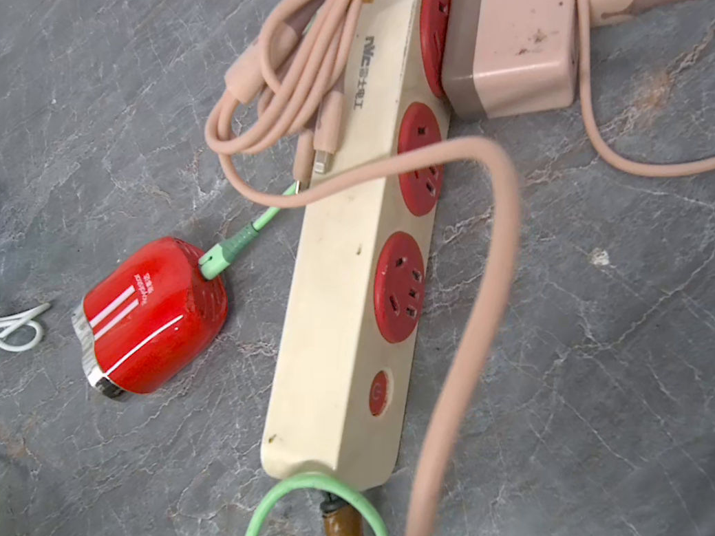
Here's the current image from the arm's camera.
Input: Hauling the beige power strip over to the red shaver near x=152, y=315, which side of the beige power strip is the trailing side, right or left?
1) right
2) left
Output: 1) right
Input: If arms enter from the left and right edges of the photo and the nearer arm always does the grasp, should the right arm take the red shaver?
1) yes
2) no
Output: 2) no
